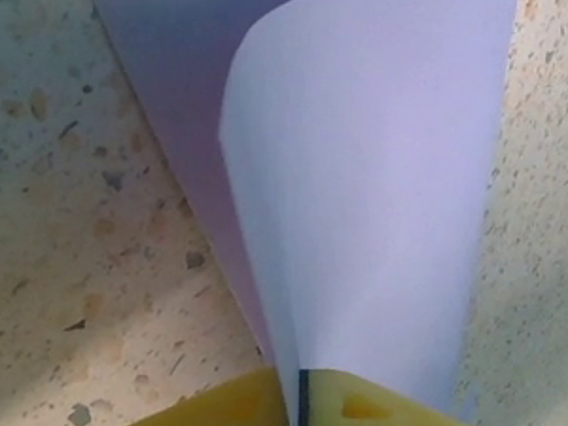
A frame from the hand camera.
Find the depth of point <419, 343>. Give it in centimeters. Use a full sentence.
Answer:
Point <419, 343> sits 17.9 centimeters from the camera.
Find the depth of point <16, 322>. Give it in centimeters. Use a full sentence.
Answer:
Point <16, 322> sits 8.9 centimeters from the camera.
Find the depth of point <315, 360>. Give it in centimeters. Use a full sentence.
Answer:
Point <315, 360> sits 14.0 centimeters from the camera.
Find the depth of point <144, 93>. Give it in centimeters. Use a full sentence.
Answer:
Point <144, 93> sits 8.5 centimeters from the camera.
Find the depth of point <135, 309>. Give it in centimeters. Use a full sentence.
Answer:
Point <135, 309> sits 10.5 centimeters from the camera.
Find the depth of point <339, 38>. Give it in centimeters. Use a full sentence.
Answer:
Point <339, 38> sits 10.1 centimeters from the camera.
